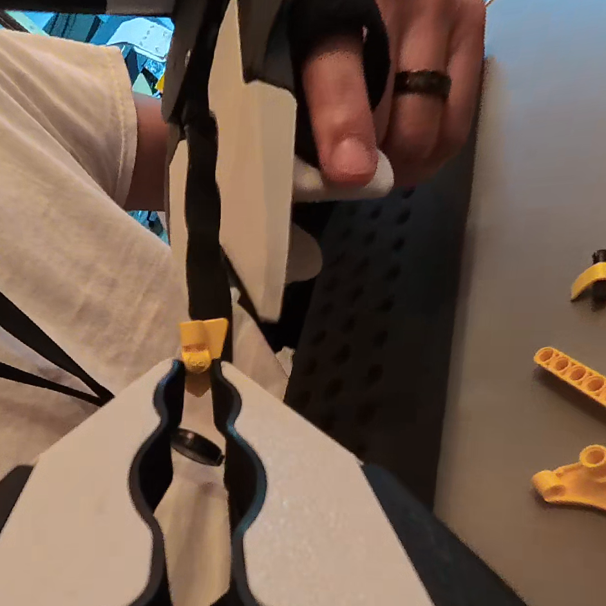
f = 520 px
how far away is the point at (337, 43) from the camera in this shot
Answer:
Its depth is about 18.5 cm.
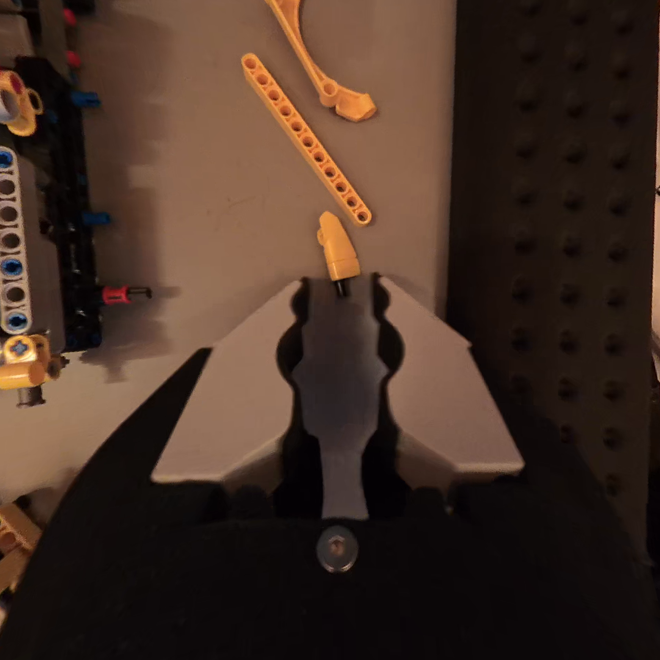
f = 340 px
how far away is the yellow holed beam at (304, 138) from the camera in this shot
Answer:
Its depth is about 14.6 cm.
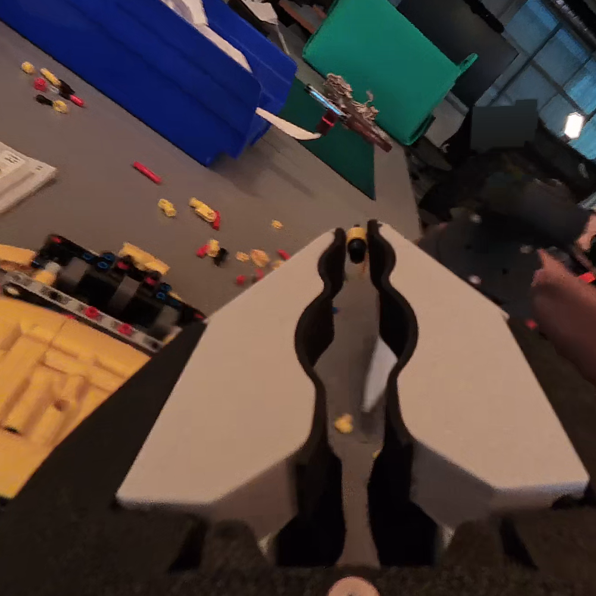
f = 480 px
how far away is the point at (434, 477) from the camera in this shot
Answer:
Its depth is about 6.8 cm.
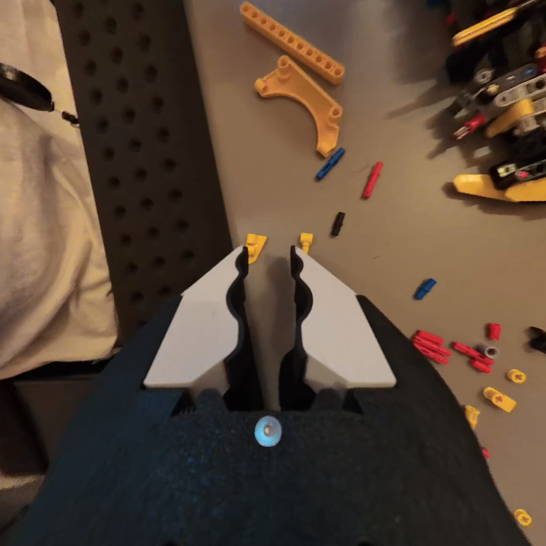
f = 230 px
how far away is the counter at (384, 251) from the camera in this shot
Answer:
Its depth is about 15.8 cm.
